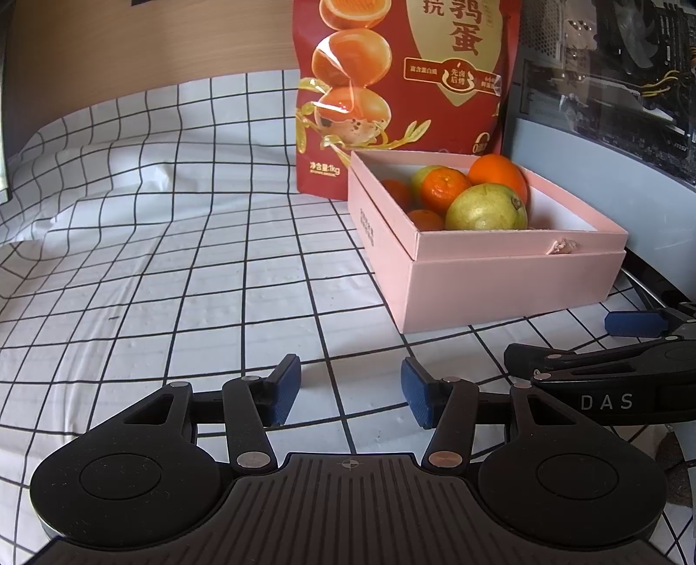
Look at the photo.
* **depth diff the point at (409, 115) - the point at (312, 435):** 0.17 metres
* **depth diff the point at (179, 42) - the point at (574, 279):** 0.09 metres
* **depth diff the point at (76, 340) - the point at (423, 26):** -0.08 metres
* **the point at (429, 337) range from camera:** 0.19 metres
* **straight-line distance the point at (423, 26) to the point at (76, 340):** 0.43 metres
